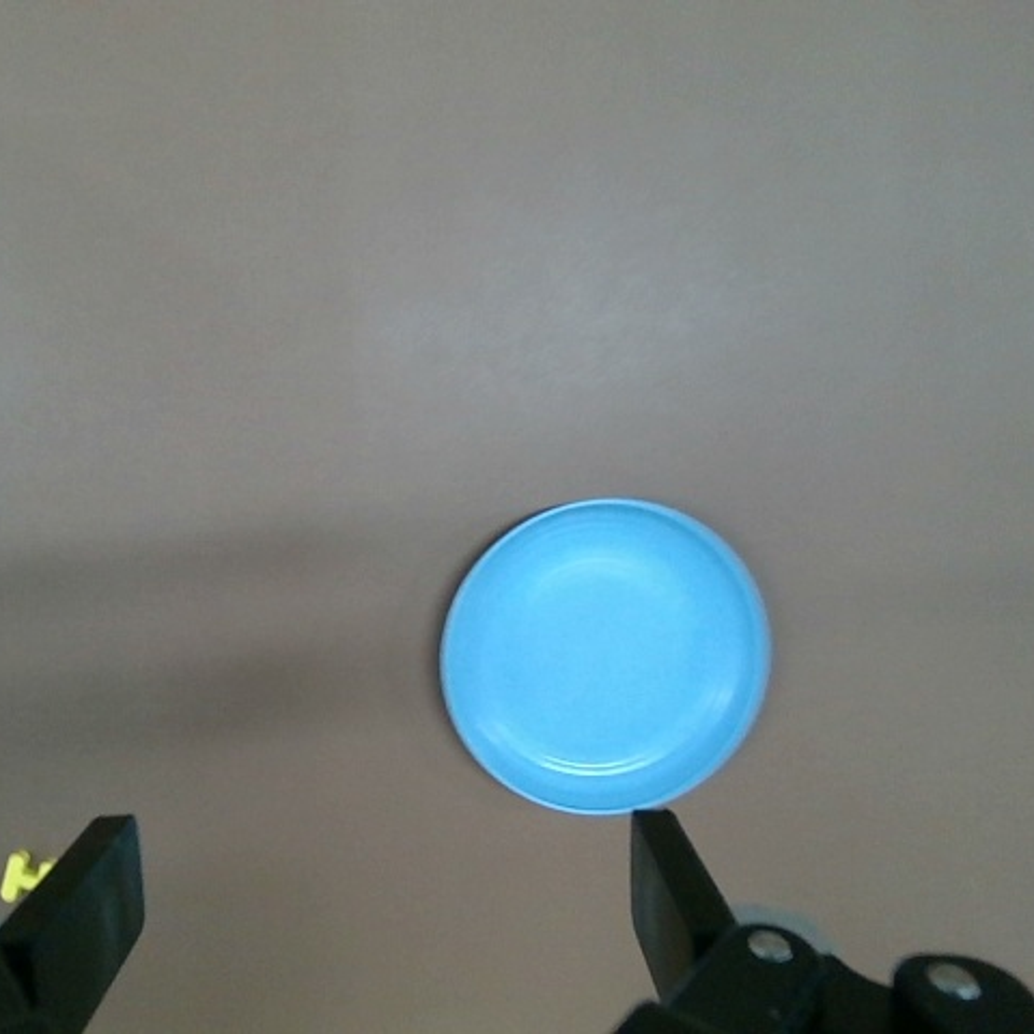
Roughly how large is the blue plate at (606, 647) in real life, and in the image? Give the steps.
Real span ≈ 19.8 cm
Opposite edges: (442, 657), (767, 657)
Span in the image = 767 - 442 = 325 px
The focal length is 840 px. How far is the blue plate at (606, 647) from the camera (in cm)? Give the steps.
Depth = focal length * real span / span in the image = 840 * 19.8 / 325 = 51.2 cm
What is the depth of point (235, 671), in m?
0.524
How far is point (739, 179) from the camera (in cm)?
49.4
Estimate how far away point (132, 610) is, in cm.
51.9
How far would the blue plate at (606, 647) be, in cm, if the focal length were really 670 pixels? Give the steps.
Depth = focal length * real span / span in the image = 670 * 19.8 / 325 = 40.8 cm
